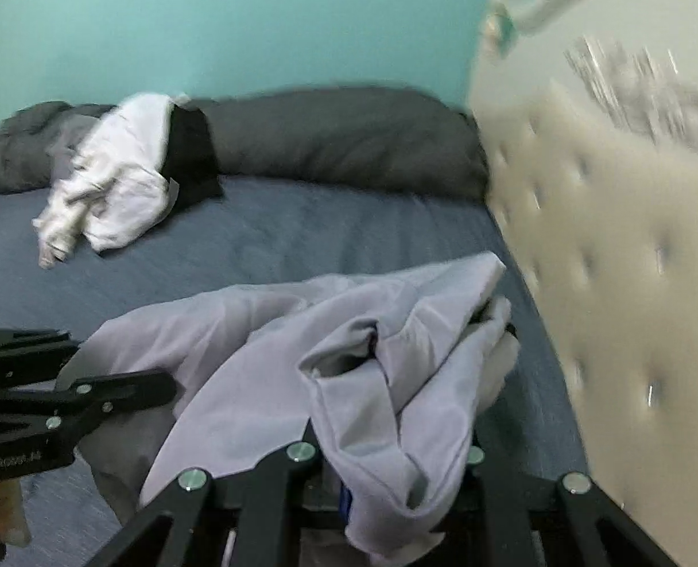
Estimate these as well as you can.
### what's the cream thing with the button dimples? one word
Headboard

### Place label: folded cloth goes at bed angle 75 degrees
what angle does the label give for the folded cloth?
75 degrees

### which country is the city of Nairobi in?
Nairobi is in Kenya.

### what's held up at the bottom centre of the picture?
It's a crumpled piece of pale grey cloth.

### What's the distance to the cream tufted headboard located at [643, 258] from the camera position?
The distance from the camera to the cream tufted headboard located at [643, 258] is 0.276 m.

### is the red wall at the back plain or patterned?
The wall is plain, but it's teal rather than red.

